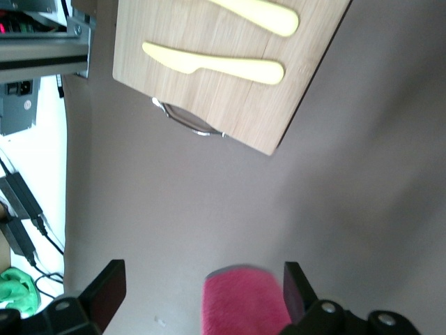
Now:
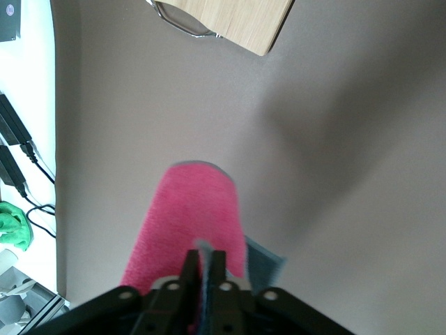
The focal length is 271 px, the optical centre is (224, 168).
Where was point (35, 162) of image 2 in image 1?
[45, 234]
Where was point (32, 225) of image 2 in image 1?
[40, 293]
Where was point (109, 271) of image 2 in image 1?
out of view
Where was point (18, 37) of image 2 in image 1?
[34, 125]
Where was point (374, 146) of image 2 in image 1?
[394, 242]
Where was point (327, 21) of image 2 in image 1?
[334, 124]
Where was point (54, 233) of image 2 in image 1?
hidden
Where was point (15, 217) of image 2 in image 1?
[24, 284]
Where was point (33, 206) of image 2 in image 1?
[42, 274]
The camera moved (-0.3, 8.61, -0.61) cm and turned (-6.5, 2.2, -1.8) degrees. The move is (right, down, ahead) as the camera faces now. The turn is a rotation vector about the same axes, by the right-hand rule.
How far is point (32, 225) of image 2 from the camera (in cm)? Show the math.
In image 1: (40, 293)
Lens distortion: small
Without the rotation = (40, 293) rotated by (6.5, -2.2, 1.8) degrees = (30, 254)
Disparity in y = 254 - 225 = 29 px
Pixels from centre = 254 - 168 = 86 px
Depth = (focal length * move down - pixels from centre * move ahead) / disparity = (271 * 8.61 - 86 * (-0.61)) / 29 = (2333.31 - (-52.46)) / 29 = 2385.77 / 29 = 82.3 cm
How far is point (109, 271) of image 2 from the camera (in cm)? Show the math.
In image 1: out of view, so can't triangulate
Estimated depth: about 79.3 cm
